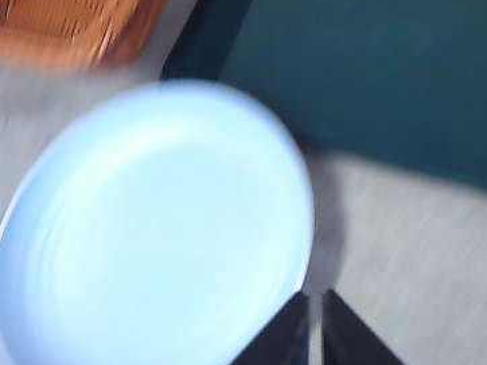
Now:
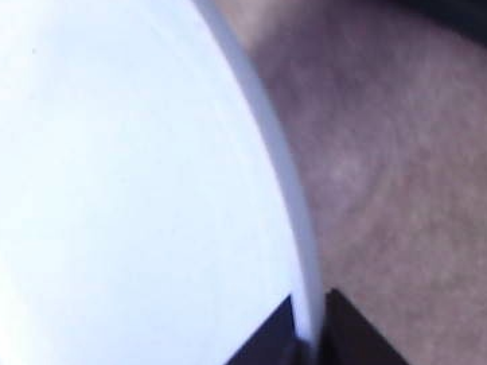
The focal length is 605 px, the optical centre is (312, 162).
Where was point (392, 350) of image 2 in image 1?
on the gripper
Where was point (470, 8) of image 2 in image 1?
[299, 122]
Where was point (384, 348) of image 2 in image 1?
on the gripper
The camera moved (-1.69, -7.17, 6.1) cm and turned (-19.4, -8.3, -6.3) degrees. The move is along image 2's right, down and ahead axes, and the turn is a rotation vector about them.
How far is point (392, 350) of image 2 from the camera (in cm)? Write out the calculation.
Match in image 1: it moves with the camera, so can't triangulate
Depth ≈ 9.3 cm
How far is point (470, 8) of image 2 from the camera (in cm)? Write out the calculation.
Match in image 1: (299, 122)
Lens distortion: small
With the camera's turn undone = (299, 122) rotated by (19.4, 8.3, 6.3) degrees = (407, -95)
Shift in y = -95 − 8 = -103 px
Pixels from centre = -95 − 162 = -257 px
Depth = (focal length × move down − pixels from centre × move ahead) / shift = (605 × (-7.17) − (-257) × 6.1) / (-103) = (-4337.85 − (-1567.7)) / (-103) = -2770.15 / (-103) = 26.9 cm
